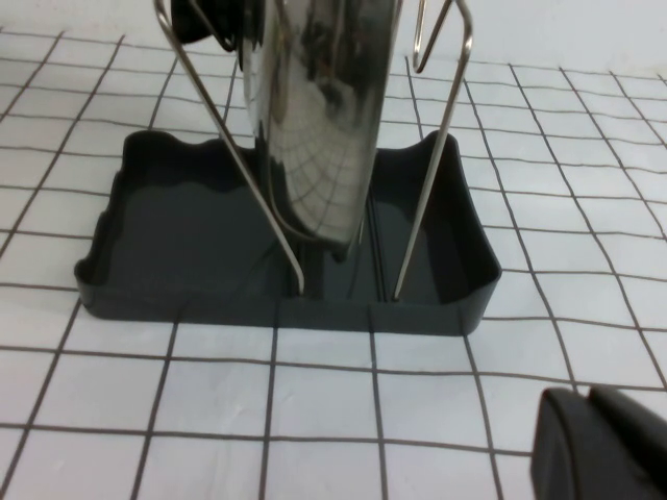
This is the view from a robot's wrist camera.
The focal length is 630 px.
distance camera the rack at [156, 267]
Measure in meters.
0.330 m
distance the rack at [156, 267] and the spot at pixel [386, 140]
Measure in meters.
0.202 m
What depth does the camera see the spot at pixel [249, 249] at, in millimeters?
349 mm
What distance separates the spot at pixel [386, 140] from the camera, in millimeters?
455 mm
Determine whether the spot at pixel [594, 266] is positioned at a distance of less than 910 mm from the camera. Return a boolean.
true
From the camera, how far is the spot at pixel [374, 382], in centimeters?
28.8 cm
